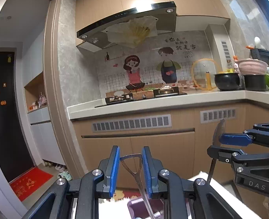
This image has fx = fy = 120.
Q: Say whether the surface at [123, 99] is located less than 130 cm from the camera that shot this. Answer yes or no.
A: yes
Q: Tell me the distance between the surface at [108, 131] and the surface at [123, 99]. Use centimetres. Leave out the unit.
A: 31.8
Q: Compute the depth of the surface at [55, 146] in camera coordinates. Use centimetres. Leave out the unit.
A: 132.2
Q: Tell me how far into the scene the surface at [173, 132] sits, measured from the camera. Use centimetres. Leave out the unit.
A: 74.0
Q: how much behind the surface at [108, 131] is the surface at [34, 160]
Use centimetres. Leave out the unit.
A: 57.5
Q: the depth at the surface at [73, 93]? Use centimetres. Leave out the unit.
A: 100.5
Q: Find the depth of the surface at [37, 112]. Use centimetres. Leave out the unit.
A: 131.8
Q: Could you work out the distance between the surface at [34, 160] and the surface at [37, 112]? Use centimetres. Leave out the unit.
A: 94.4
